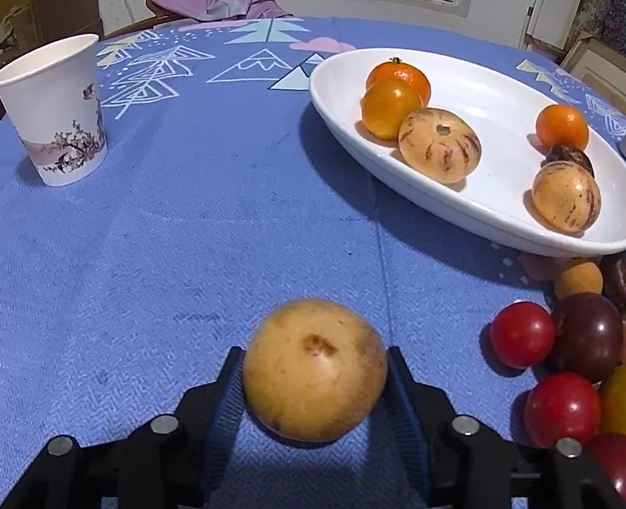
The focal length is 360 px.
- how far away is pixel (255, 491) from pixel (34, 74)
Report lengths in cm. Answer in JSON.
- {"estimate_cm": 21.5}
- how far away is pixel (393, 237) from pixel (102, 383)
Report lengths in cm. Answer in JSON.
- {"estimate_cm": 14.4}
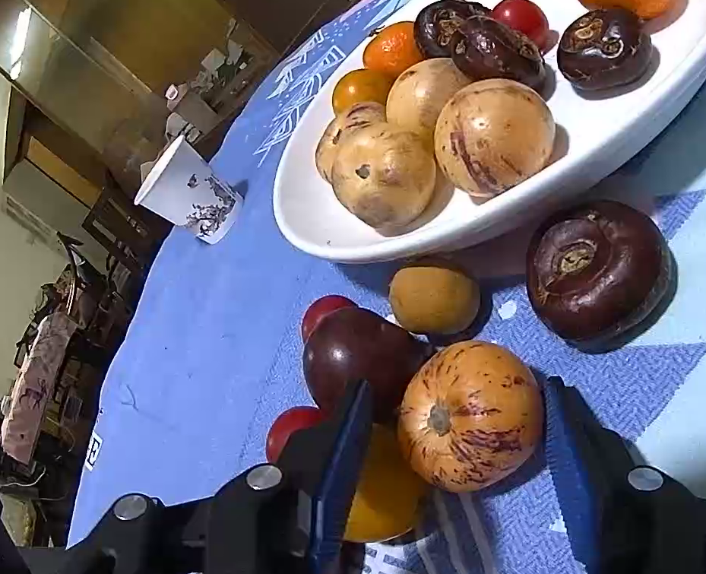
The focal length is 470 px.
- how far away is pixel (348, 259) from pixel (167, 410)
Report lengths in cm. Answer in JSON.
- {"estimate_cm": 22.5}
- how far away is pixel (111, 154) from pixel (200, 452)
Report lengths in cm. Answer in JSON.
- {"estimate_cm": 198.4}
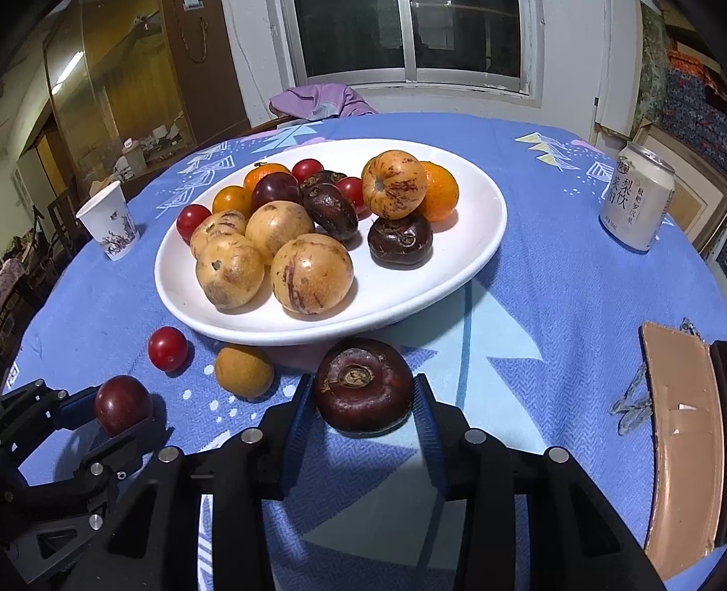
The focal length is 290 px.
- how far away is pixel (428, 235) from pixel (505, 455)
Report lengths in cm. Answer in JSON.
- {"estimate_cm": 12.7}
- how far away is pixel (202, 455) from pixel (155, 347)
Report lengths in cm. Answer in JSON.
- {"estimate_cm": 9.9}
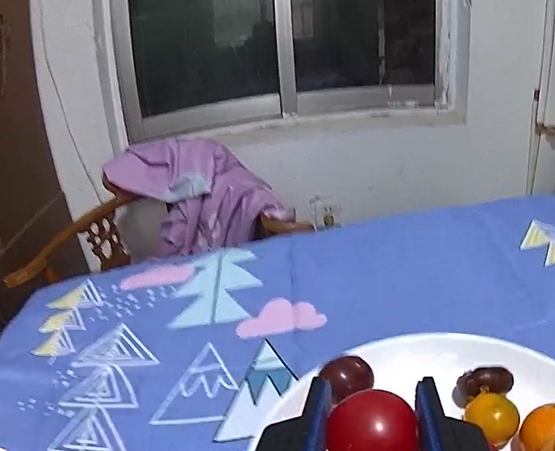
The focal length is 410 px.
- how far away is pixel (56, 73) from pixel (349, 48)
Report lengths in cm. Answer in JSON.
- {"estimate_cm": 96.9}
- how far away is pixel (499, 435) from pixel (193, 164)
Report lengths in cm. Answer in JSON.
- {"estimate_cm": 91.3}
